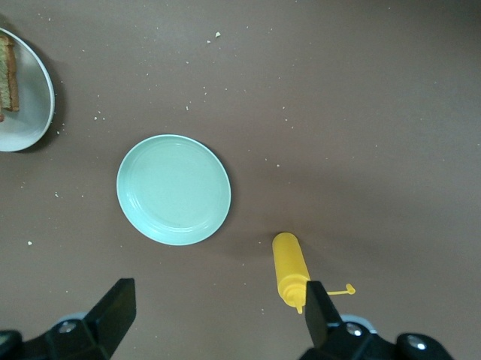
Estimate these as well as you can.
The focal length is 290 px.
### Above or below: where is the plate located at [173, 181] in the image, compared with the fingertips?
above

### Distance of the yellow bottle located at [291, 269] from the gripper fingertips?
10.8 in

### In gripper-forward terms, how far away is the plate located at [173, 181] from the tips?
14.0 in

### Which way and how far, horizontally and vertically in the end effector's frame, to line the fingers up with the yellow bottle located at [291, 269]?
right by 3.3 in; down by 3.8 in

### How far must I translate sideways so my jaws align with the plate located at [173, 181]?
left by 4.3 in

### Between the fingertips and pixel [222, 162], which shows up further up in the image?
pixel [222, 162]

